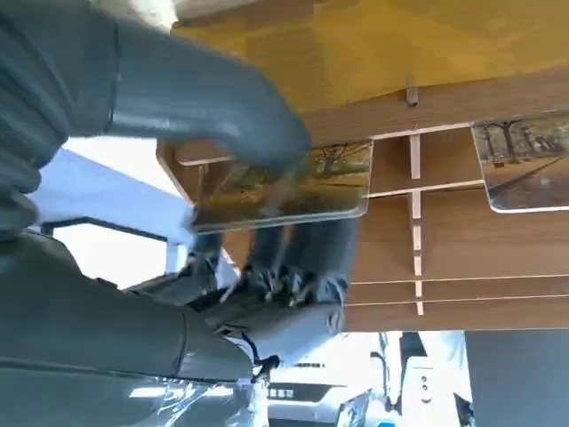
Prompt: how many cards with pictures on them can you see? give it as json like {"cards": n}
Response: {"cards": 2}

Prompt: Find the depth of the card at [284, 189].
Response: The card at [284, 189] sits about 12 cm away.

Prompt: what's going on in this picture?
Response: a dark robotic hand is holding a card with a tree scene on it, next to a brown wooden-looking surface with thin slats and another card.

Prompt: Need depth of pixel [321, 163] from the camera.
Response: It's roughly 13 cm from the lens.

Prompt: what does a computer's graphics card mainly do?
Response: renders images for the display

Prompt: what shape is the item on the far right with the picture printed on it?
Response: rectangular with rounded corners

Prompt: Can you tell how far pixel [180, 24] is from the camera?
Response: It's 18 cm away.

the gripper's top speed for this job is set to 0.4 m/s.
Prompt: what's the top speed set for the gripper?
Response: the gripper's top speed is set to 0.4 m/s.

